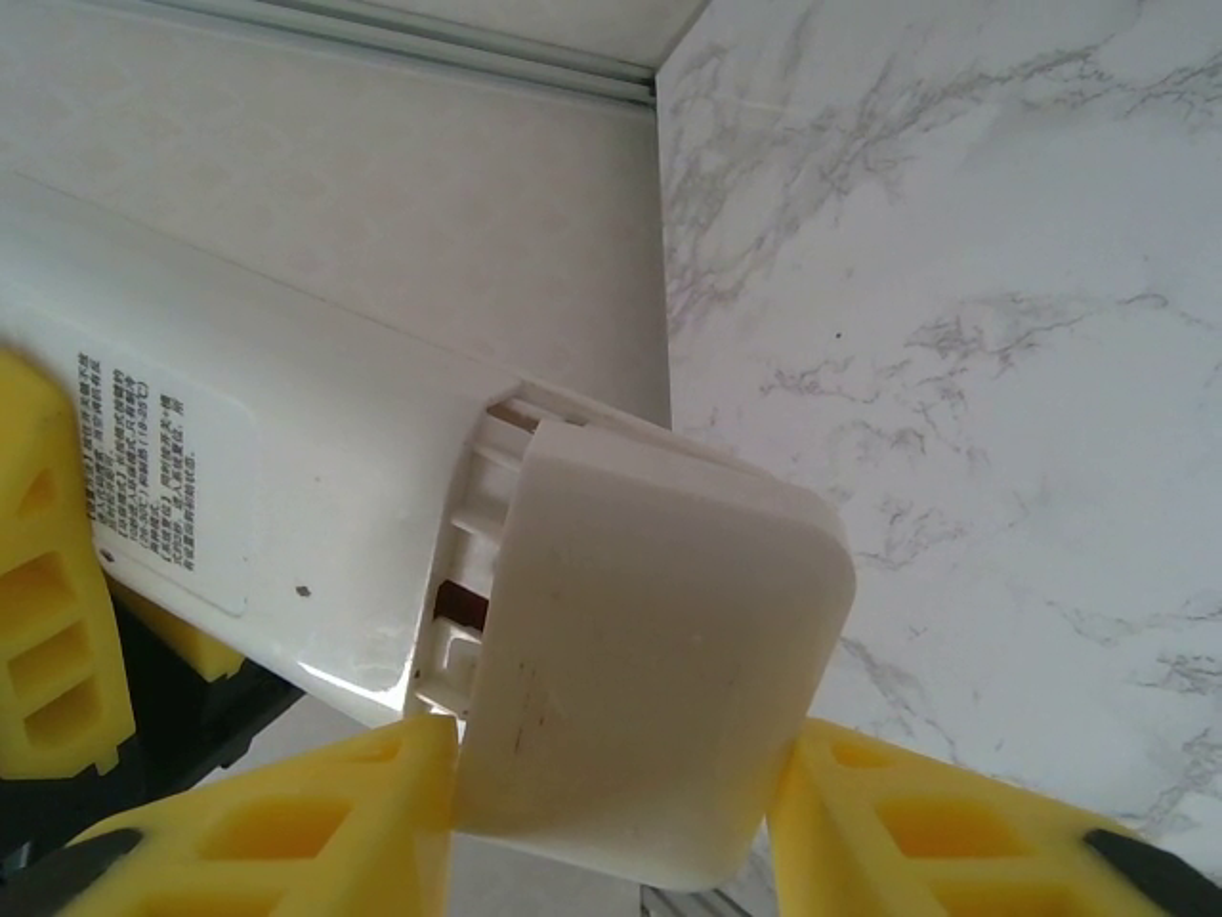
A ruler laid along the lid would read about five centimetres.
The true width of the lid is three centimetres.
